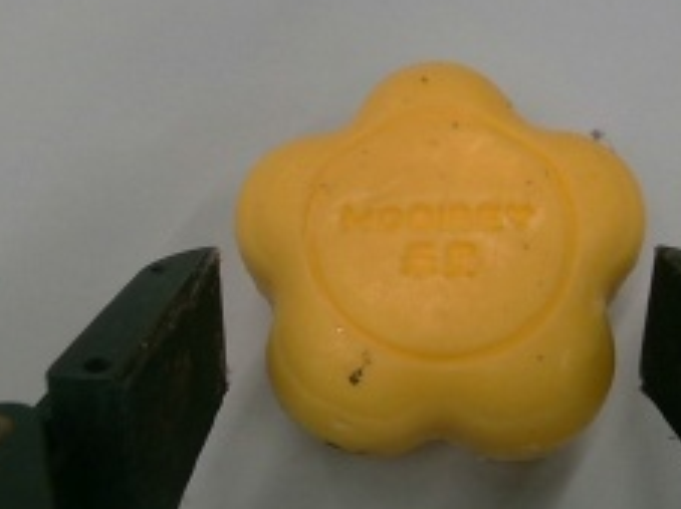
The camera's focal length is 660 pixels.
Q1. Is the yellow soap at (441, 221)'s width bigger than 94 millimeters?
A1. no

